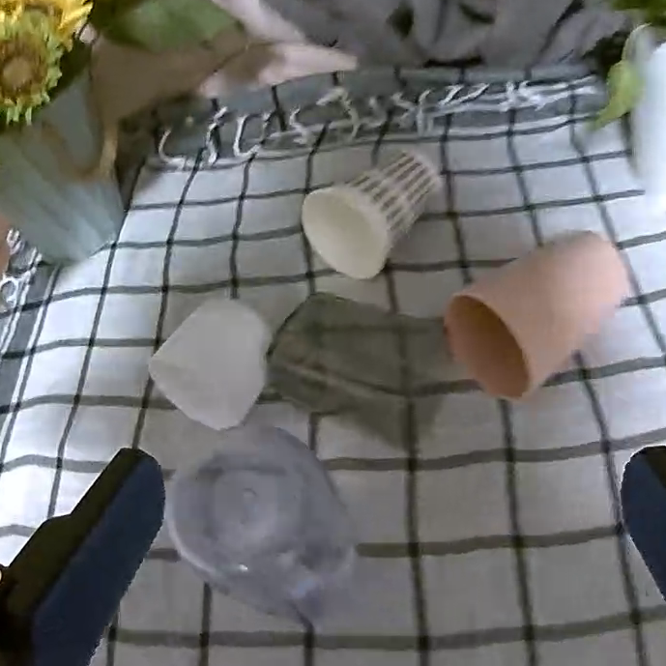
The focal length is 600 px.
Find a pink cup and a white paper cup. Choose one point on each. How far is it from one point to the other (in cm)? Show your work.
Pink cup: pixel (519, 322), depth ≈ 31.3 cm
White paper cup: pixel (353, 221), depth ≈ 40.6 cm
Offset in the image plane ≈ 11.4 cm
Depth offset = 40.6 − 31.3 = 9.3 cm
Straight-line distance = √(offset in the image plane² + depth offset²) = √(11.4² + 9.3²) = 14.7 cm
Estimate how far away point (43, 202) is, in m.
0.422
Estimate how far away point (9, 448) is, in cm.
36.1
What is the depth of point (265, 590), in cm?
19.6
